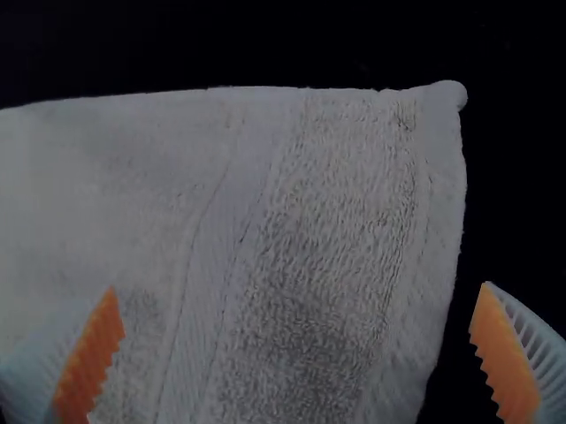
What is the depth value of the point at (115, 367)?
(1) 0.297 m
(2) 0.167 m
2
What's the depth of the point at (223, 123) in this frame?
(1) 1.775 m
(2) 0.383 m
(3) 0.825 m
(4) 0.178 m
4
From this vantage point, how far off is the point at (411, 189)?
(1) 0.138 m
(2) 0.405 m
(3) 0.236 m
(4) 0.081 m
1
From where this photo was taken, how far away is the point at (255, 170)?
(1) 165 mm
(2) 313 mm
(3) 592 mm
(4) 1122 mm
1
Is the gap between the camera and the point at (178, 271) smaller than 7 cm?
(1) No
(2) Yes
1
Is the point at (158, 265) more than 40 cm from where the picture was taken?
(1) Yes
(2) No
2
